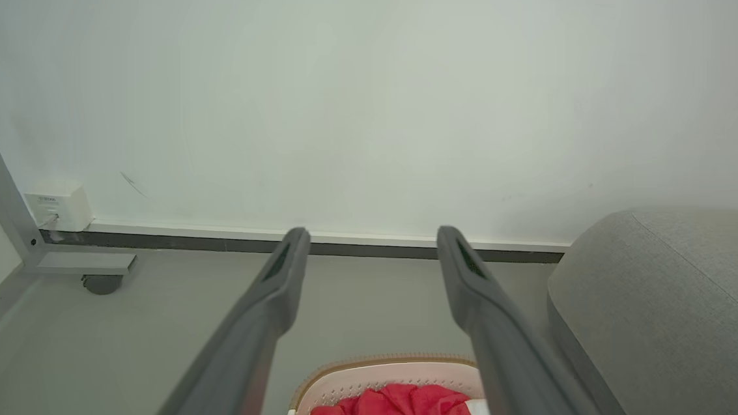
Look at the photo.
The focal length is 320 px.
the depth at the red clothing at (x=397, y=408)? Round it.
~16 inches

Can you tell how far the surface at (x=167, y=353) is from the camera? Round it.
~21 inches

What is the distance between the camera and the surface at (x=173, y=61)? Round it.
~21 inches

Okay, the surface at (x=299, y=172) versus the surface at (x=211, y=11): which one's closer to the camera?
the surface at (x=211, y=11)

